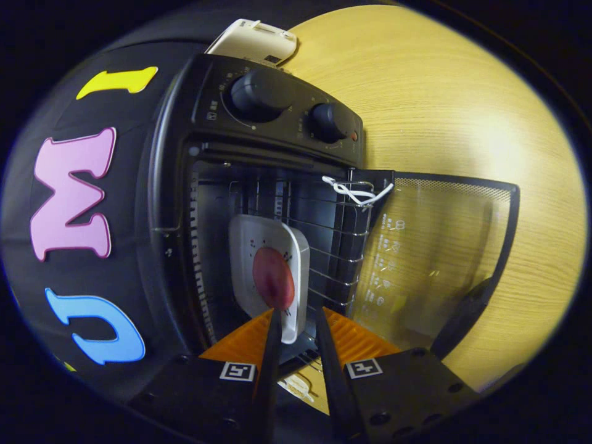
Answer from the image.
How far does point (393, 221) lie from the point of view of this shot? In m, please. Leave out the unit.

0.168

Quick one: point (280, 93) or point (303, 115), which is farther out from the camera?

point (303, 115)

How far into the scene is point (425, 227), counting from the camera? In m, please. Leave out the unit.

0.150

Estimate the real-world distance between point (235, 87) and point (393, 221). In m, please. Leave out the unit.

0.174

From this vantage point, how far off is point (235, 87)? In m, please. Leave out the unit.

0.084

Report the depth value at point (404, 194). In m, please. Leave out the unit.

0.161

